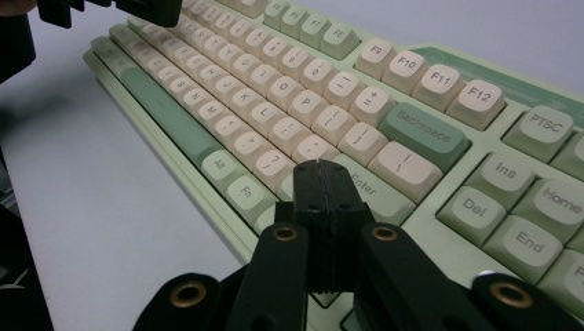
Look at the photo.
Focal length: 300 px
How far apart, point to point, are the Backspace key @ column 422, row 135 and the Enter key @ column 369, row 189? About 34 mm.
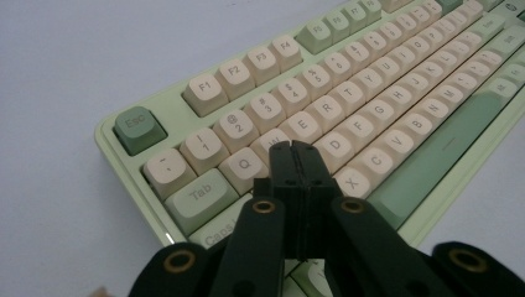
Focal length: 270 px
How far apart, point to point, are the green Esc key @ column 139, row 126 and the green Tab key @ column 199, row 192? About 42 mm.
